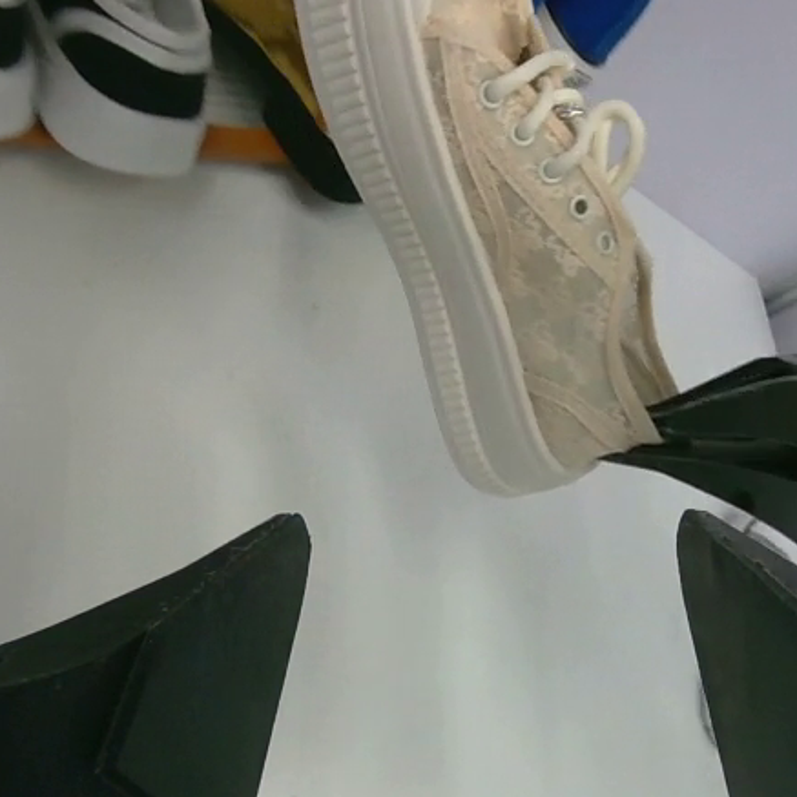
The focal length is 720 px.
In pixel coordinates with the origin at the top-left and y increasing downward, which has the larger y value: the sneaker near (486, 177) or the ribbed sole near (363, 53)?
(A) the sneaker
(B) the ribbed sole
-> (A)
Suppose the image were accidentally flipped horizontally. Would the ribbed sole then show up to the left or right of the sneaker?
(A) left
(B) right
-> (B)
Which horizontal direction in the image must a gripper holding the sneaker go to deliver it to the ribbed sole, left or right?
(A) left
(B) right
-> (A)
